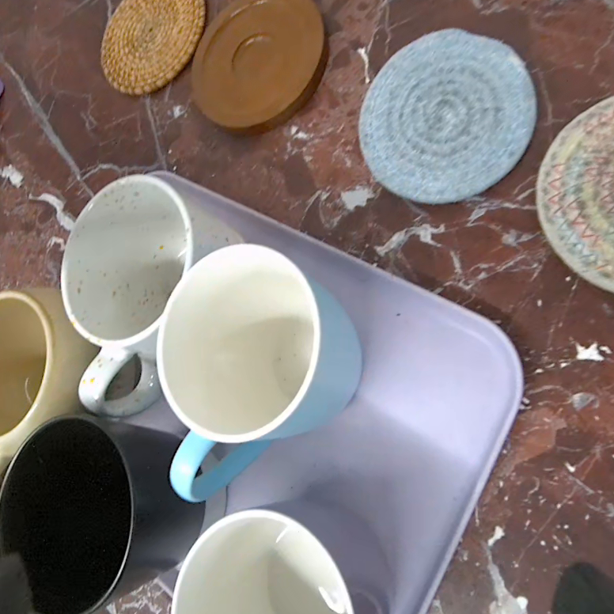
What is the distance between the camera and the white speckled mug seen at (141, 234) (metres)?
0.34 metres
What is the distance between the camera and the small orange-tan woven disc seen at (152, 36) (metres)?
0.46 metres
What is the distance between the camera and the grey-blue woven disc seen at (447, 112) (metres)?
0.33 metres
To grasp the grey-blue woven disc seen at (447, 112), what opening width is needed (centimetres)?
11 centimetres
